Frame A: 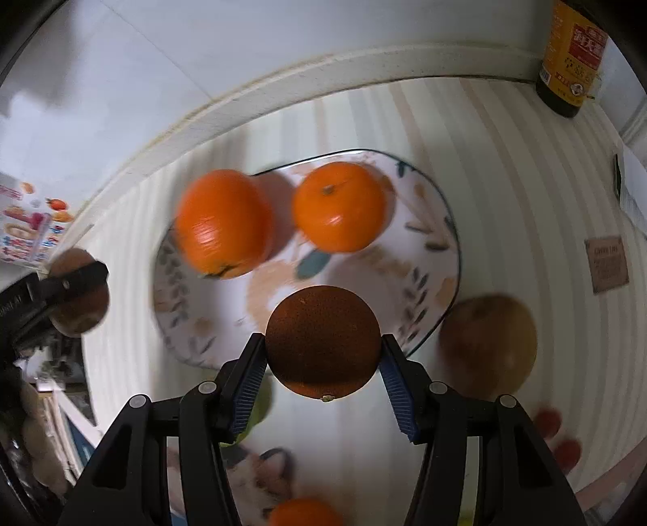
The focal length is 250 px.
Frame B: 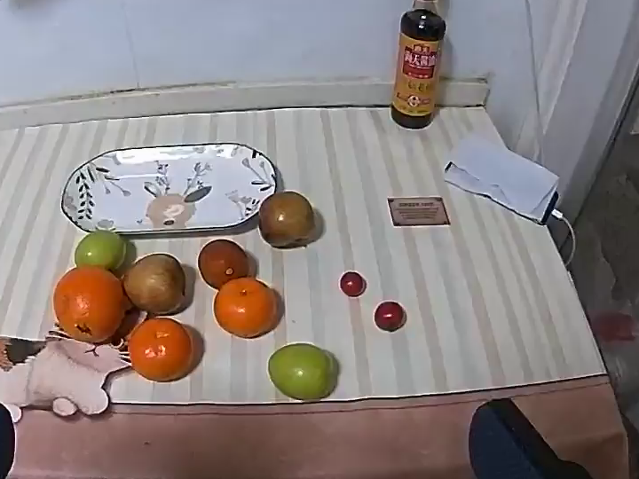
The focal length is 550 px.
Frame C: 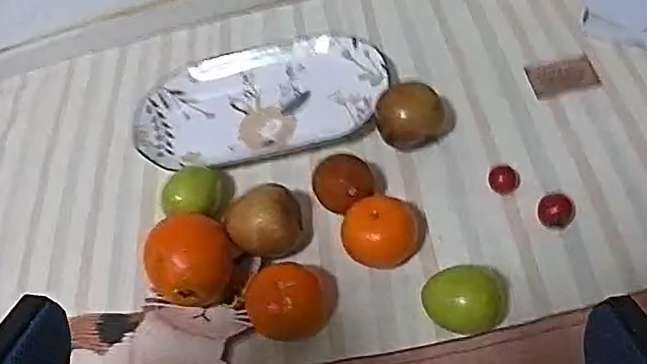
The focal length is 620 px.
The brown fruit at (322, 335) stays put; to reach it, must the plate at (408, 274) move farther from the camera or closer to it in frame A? closer
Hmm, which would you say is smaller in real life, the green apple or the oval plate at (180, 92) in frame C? green apple
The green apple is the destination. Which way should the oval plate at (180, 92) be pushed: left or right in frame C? right
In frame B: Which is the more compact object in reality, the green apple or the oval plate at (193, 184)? green apple
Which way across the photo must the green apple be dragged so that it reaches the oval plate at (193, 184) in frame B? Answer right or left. left
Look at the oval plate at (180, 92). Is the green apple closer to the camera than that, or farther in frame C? closer
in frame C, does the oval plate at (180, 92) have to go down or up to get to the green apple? down
